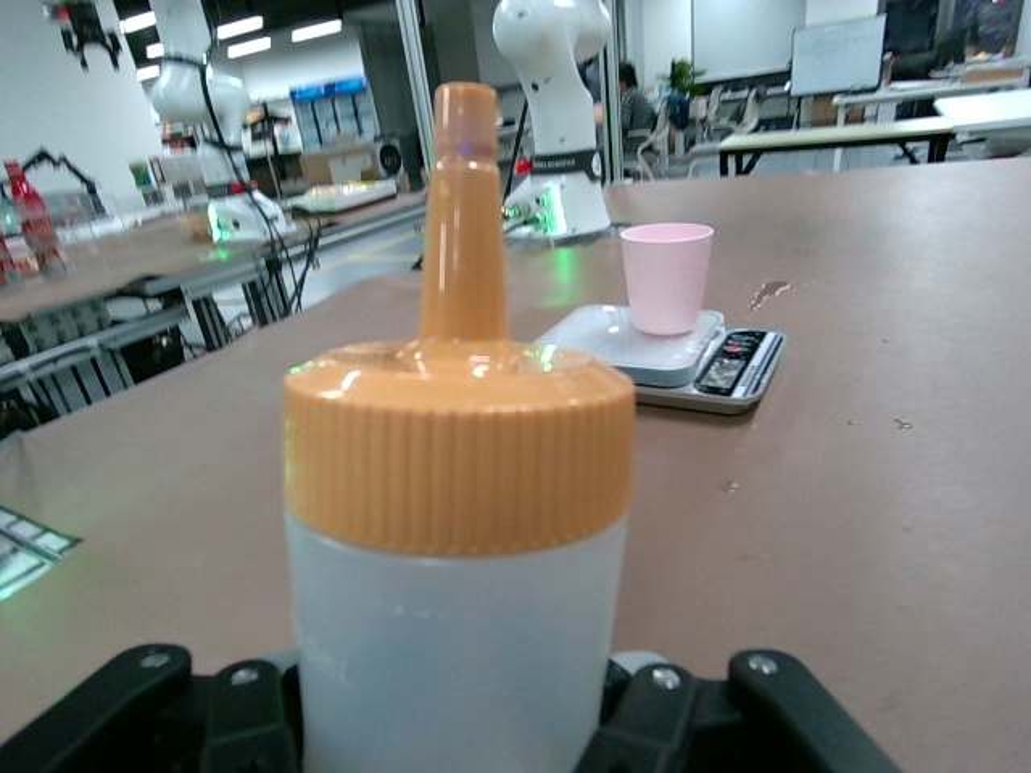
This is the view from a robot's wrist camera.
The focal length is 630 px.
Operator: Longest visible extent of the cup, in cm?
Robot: 10.0
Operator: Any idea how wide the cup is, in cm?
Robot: 6.6
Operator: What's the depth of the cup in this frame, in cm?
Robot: 49.7
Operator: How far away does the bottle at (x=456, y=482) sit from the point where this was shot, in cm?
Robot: 6.7
